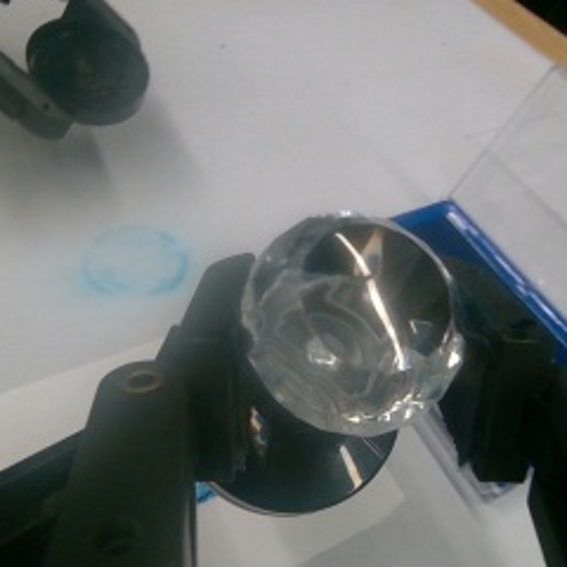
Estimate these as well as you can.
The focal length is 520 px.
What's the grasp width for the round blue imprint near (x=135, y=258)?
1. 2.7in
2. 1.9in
2.

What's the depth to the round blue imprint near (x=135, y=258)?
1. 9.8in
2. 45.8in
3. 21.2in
1.

